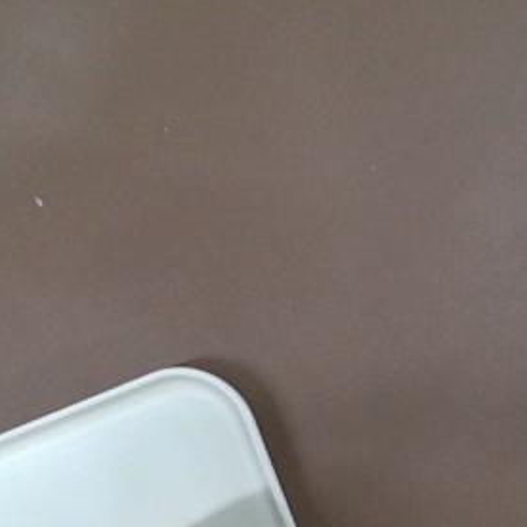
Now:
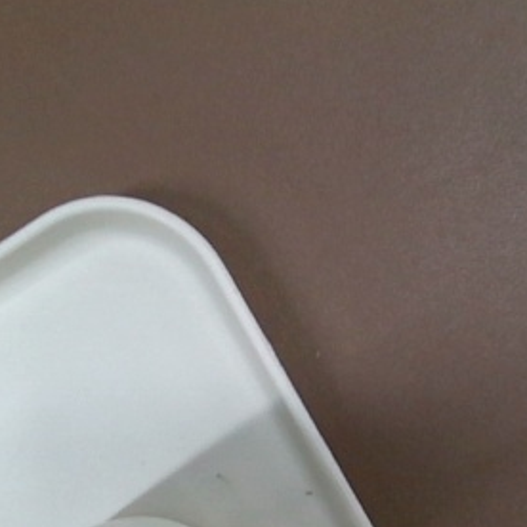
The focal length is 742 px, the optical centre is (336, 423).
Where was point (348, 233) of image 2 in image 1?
[323, 400]
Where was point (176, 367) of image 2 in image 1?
[211, 462]
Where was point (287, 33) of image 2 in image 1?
[303, 279]
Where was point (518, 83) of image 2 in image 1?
[433, 329]
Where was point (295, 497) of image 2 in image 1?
out of view
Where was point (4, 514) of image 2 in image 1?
out of view
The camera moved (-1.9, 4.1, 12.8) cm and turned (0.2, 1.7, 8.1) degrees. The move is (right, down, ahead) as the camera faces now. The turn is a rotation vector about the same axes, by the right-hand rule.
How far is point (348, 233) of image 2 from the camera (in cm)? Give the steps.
In image 1: (323, 400)
Lens distortion: small
With the camera's turn undone = (323, 400) rotated by (-0.2, -1.7, -8.1) degrees = (298, 406)
Shift in y = 406 - 233 = 173 px
Pixels from centre = 406 - 423 = -17 px
Depth = (focal length × move down - pixels from centre × move ahead) / shift = (742 × 4.1 - (-17) × 12.8) / 173 = (3042.2 - (-217.6)) / 173 = 3259.8 / 173 = 18.8 cm
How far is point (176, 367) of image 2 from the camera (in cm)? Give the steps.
In image 1: (211, 462)
Lens distortion: small
With the camera's turn undone = (211, 462) rotated by (-0.2, -1.7, -8.1) degrees = (195, 484)
Shift in y = 484 - 367 = 117 px
Pixels from centre = 484 - 423 = 61 px
Depth = (focal length × move down - pixels from centre × move ahead) / shift = (742 × 4.1 - 61 × 12.8) / 117 = (3042.2 - 780.8) / 117 = 2261.4 / 117 = 19.3 cm
